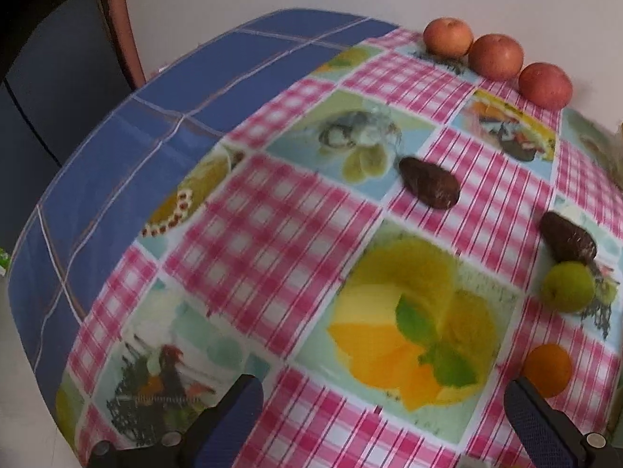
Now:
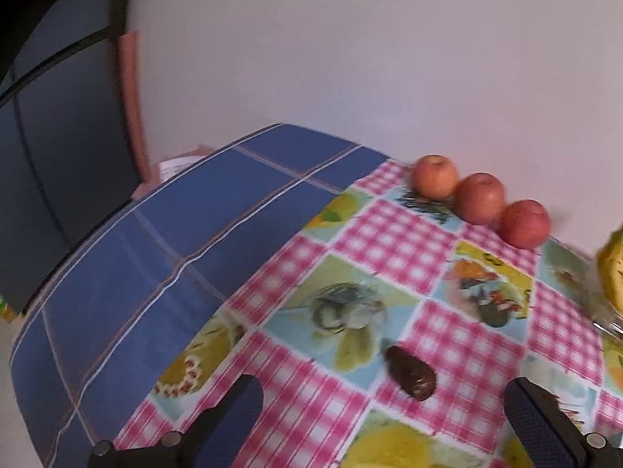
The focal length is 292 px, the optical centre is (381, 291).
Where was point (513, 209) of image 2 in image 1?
[533, 68]
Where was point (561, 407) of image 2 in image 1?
[595, 258]
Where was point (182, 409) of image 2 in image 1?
[168, 244]
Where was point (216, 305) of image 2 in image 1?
[215, 140]
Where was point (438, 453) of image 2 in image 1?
[464, 277]
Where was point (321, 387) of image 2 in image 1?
[326, 198]
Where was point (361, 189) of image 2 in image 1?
[371, 44]
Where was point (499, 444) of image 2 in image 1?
[534, 279]
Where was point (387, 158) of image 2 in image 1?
[397, 27]
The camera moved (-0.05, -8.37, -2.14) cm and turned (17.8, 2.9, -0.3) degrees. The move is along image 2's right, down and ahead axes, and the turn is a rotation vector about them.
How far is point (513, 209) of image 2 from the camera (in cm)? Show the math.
In image 1: (533, 68)
Lens distortion: too large to triangulate
Estimated depth ≈ 36.9 cm
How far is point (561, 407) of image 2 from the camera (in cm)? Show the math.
In image 1: (595, 258)
Lens distortion: too large to triangulate
Estimated depth ≈ 25.0 cm
